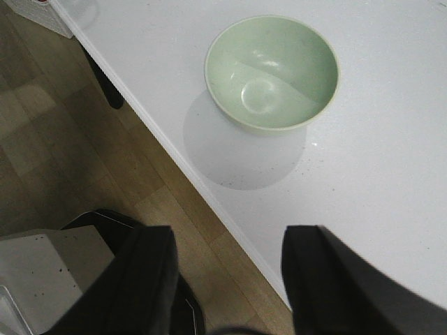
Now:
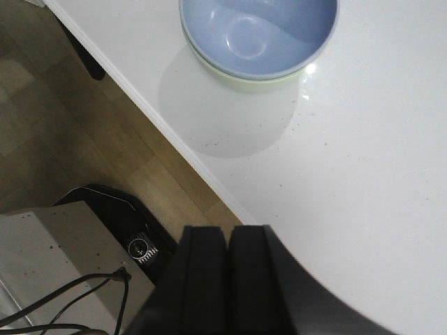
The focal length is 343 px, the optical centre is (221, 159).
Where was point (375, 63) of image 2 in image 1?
[381, 117]
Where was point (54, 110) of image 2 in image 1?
[71, 135]
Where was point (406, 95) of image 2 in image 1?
[409, 148]
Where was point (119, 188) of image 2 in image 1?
[127, 214]
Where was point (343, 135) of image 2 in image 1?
[350, 182]
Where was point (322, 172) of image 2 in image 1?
[328, 216]
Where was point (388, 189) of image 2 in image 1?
[391, 236]
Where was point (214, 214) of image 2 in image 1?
[219, 246]
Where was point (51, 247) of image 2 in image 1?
[60, 270]
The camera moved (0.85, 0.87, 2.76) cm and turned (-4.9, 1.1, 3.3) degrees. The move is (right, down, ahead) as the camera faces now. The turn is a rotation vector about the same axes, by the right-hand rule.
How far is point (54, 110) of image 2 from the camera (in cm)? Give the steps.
Match in image 1: (71, 135)
Lens distortion: small
Corrected for the turn = (71, 135) rotated by (4.9, -1.1, -3.3) degrees = (60, 114)
Parallax in x = 60 − 54 = 6 px, too small to triangulate
Depth ≈ 119.8 cm
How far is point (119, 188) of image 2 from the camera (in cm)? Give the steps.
Match in image 1: (127, 214)
Lens distortion: small
Corrected for the turn = (127, 214) rotated by (4.9, -1.1, -3.3) degrees = (123, 190)
Parallax in x = 123 − 119 = 4 px, too small to triangulate
Depth ≈ 112.7 cm
